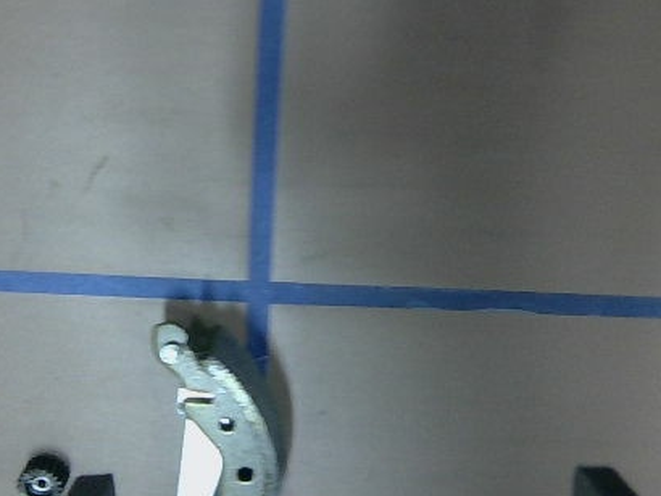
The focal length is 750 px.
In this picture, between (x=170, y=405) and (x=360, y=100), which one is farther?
(x=170, y=405)

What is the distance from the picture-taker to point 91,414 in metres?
0.339

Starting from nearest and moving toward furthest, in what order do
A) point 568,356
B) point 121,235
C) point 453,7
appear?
1. point 453,7
2. point 121,235
3. point 568,356

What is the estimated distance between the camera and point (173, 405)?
339 millimetres

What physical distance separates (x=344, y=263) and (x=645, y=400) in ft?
0.495

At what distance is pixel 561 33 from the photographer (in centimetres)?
29.2

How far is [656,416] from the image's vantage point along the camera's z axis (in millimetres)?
350

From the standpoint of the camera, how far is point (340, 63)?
0.958 feet

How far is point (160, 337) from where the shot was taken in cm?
31.0

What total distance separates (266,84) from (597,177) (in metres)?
0.140

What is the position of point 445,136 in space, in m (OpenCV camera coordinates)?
(0.046, -0.045, 0.303)

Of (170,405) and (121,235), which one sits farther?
(170,405)

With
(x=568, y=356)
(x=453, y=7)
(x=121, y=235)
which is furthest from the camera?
(x=568, y=356)

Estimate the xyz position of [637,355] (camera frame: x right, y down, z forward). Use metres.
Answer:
(0.134, 0.047, 0.340)

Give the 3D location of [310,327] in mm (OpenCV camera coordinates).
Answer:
(-9, 35, 329)

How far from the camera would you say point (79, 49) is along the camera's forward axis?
285 millimetres

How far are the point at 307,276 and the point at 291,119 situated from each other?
6.8 centimetres

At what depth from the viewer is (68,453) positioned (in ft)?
1.131

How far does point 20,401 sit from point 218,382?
99 millimetres

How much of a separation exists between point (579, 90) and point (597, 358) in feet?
0.390

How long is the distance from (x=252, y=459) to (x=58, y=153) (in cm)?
15.4

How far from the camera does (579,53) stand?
0.969 feet

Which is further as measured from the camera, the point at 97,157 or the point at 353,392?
the point at 353,392
